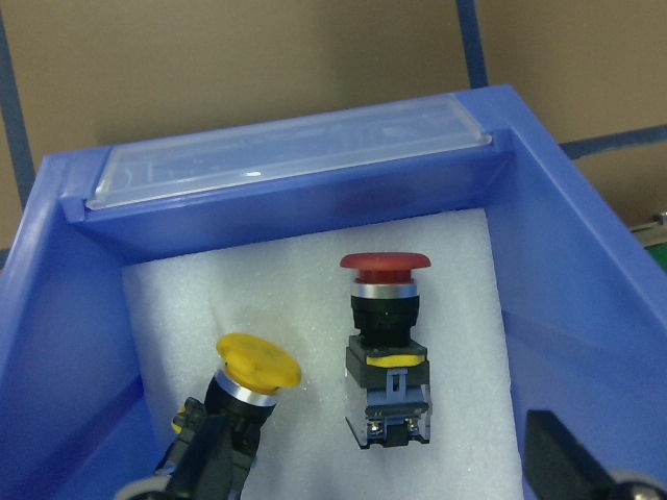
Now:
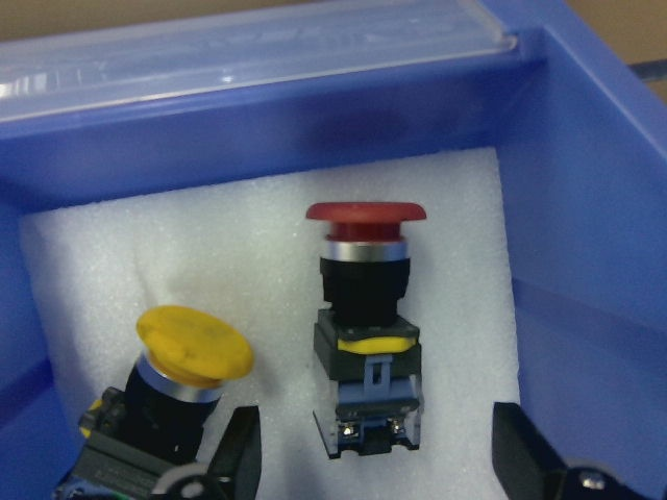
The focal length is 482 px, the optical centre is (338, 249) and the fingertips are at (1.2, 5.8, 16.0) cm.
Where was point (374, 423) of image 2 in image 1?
[394, 422]
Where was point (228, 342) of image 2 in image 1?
[283, 360]
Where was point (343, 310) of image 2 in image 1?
[369, 335]
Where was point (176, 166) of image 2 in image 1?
[241, 226]
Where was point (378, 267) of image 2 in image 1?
[396, 302]
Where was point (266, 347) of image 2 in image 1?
[308, 365]
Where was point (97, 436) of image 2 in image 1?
[186, 432]
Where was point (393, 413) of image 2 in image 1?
[409, 413]
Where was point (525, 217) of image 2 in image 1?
[509, 261]
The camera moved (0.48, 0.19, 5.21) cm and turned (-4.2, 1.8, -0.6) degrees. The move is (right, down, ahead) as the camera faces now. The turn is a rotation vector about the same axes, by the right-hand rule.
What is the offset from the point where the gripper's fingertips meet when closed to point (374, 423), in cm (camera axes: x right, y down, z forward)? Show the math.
In image 1: (394, 422)
Lens distortion: small
With the camera's turn undone = (394, 422) rotated by (4.2, -1.8, 0.6) degrees = (376, 383)
Parallax in y = 383 - 423 = -40 px
Pixels from centre = 383 - 249 = 134 px
Depth = (focal length * move down - pixels from centre * move ahead) / parallax = (482 * 0.19 - 134 * 5.21) / (-40) = (91.58 - 698.14) / (-40) = -606.56 / (-40) = 15.2 cm
Right of the camera = (x - centre x) * depth / focal length = (374 - 338) * 15.2 / 482 = 1.1 cm
Down from the camera = (y - centre y) * depth / focal length = (423 - 249) * 15.2 / 482 = 5.5 cm
From the fingertips = (right, down, depth) - fingertips = (1.1, 5.5, 15.2) - (1.2, 5.8, 16.0) = (-0.1, -0.3, -0.8) cm
Between the fingers? yes
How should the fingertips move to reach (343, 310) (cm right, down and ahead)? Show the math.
In image 1: (369, 335)
Lens distortion: small
With the camera's turn undone = (369, 335) rotated by (4.2, -1.8, 0.6) degrees = (353, 299)
Parallax in y = 299 - 310 = -11 px
Pixels from centre = 299 - 249 = 50 px
Depth = (focal length * move down - pixels from centre * move ahead) / parallax = (482 * 0.19 - 50 * 5.21) / (-11) = (91.58 - 260.5) / (-11) = -168.92 / (-11) = 15.4 cm
Right of the camera = (x - centre x) * depth / focal length = (343 - 338) * 15.4 / 482 = 0.2 cm
Down from the camera = (y - centre y) * depth / focal length = (310 - 249) * 15.4 / 482 = 1.9 cm
From the fingertips = (right, down, depth) - fingertips = (0.2, 1.9, 15.4) - (1.2, 5.8, 16.0) = (-1.0, -3.9, -0.6) cm
Between the fingers? no
